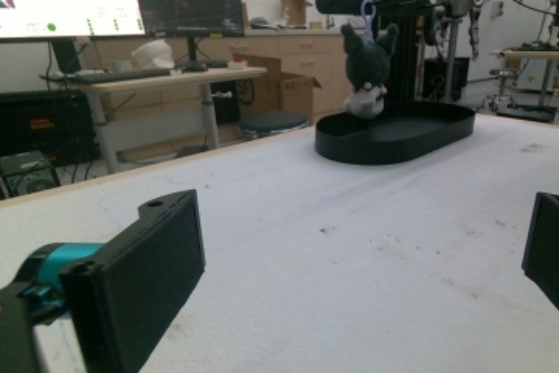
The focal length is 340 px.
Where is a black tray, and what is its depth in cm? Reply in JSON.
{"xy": [348, 145], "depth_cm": 40.1}
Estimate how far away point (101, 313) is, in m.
0.05
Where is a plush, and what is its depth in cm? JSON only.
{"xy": [368, 52], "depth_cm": 45.8}
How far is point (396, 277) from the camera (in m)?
0.22
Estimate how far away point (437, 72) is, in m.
3.61
